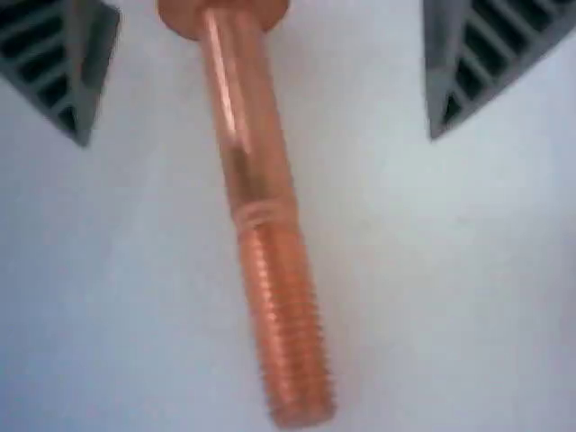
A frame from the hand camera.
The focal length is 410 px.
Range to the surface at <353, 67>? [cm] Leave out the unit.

12.9

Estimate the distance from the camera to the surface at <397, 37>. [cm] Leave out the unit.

12.6

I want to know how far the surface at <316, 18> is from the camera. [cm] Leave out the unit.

12.5

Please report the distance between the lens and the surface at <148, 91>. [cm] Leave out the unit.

13.2

